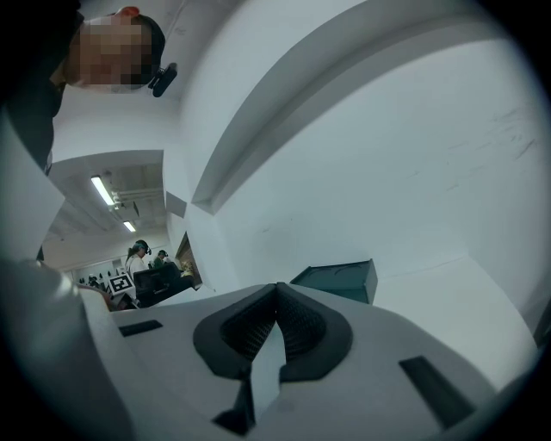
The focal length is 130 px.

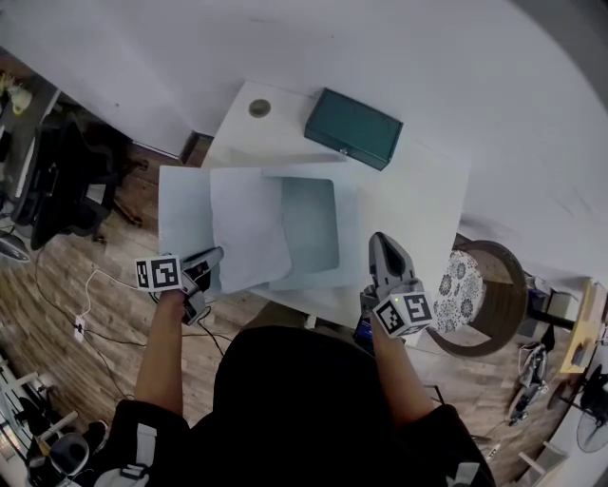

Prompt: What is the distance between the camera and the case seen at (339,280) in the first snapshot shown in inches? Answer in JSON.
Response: {"answer_in": 12.6}

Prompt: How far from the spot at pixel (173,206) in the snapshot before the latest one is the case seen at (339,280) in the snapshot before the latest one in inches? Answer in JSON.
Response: {"answer_in": 54.3}

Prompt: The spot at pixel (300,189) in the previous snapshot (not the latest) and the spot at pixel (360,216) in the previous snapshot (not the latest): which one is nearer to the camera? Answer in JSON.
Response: {"answer": "spot at pixel (360,216) in the previous snapshot (not the latest)"}

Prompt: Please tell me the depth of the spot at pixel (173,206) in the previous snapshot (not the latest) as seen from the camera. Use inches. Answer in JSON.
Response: {"answer_in": 40.6}

